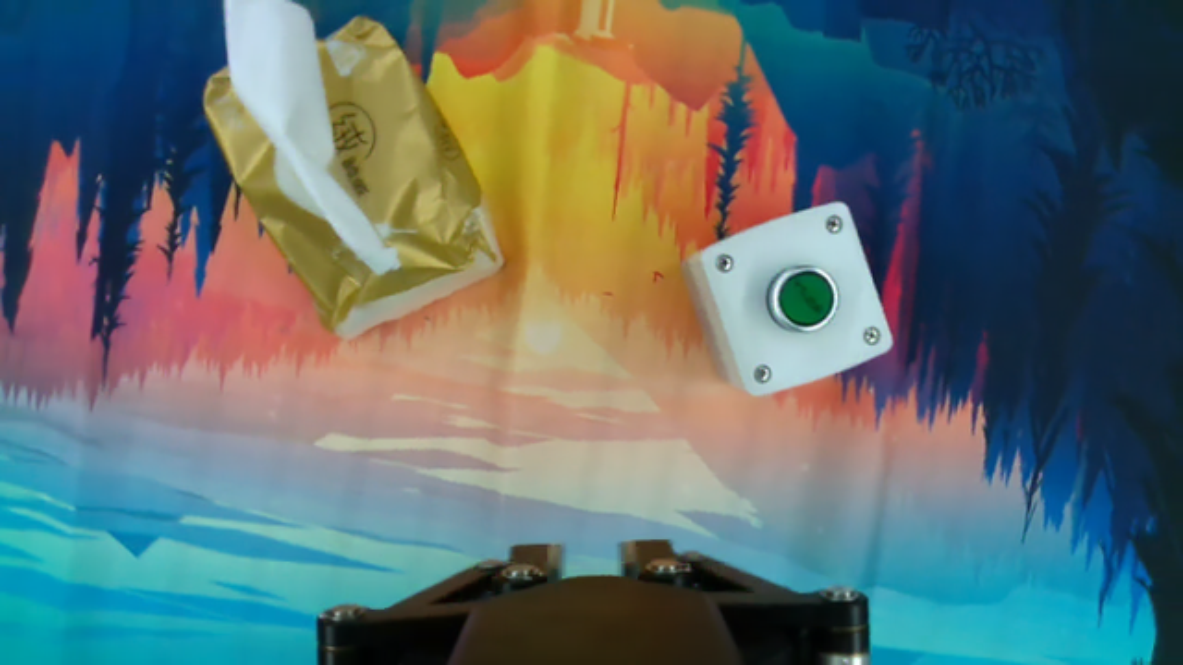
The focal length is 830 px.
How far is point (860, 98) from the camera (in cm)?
44.0
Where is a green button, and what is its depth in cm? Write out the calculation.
Position in the image: (803, 298)
Edge pixels: (771, 300), (836, 300)
Size in pixels = 836 - 771 = 65 px
True size ≈ 2.8 cm
Distance from the camera = focal length · true size / size in pixels = 830 · 2.8 / 65 = 35.8 cm
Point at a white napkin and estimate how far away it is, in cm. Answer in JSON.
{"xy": [278, 80], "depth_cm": 34.5}
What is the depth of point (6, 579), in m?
0.432
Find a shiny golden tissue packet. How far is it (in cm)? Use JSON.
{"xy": [400, 169], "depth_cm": 37.9}
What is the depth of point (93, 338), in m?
0.429
